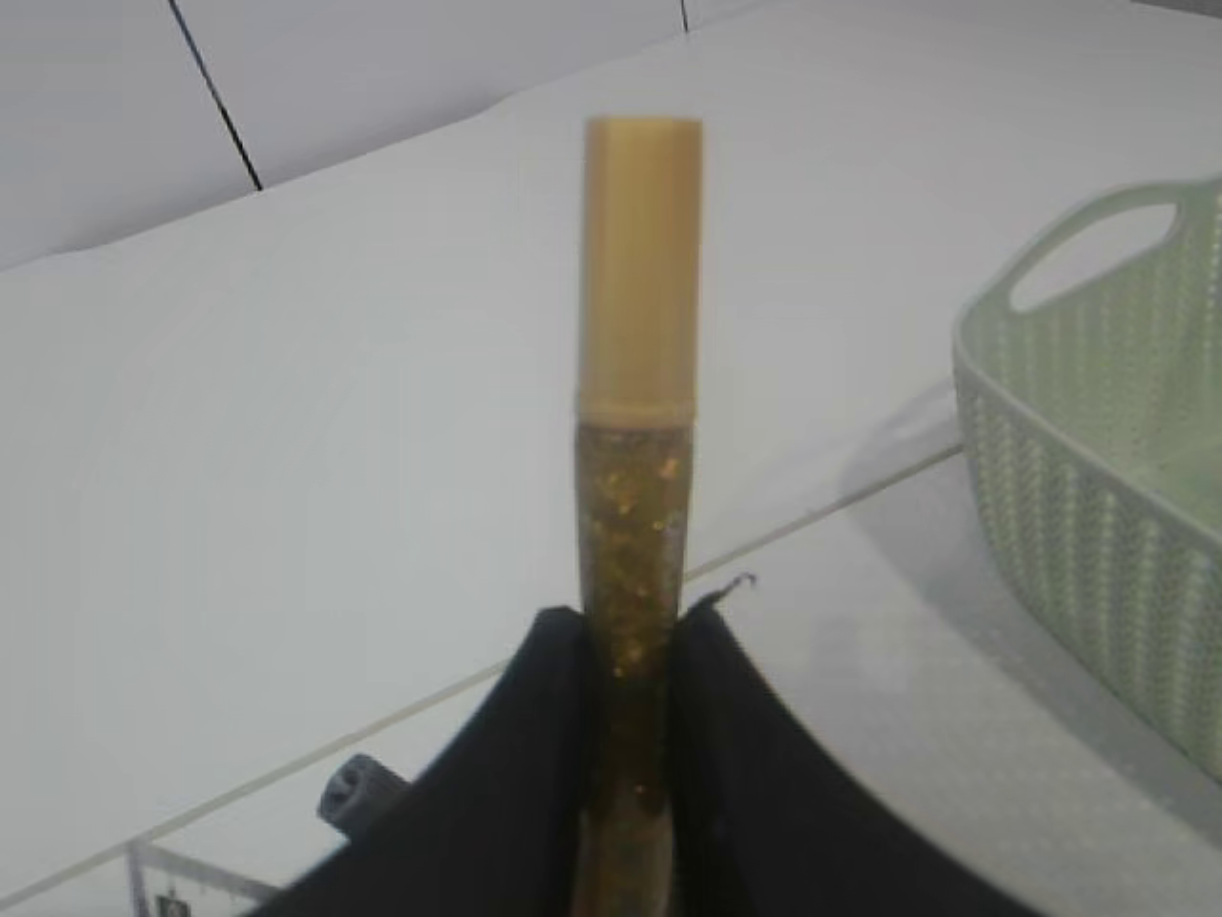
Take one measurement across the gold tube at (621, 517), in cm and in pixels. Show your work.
Real size ≈ 1.2 cm
Edge pixels: (580, 516), (687, 519)
Apparent size = sqrt((687 - 580)^2 + (519 - 516)^2) = 107 px
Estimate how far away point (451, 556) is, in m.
0.366
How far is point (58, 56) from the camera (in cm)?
67.6
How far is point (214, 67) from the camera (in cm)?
71.8
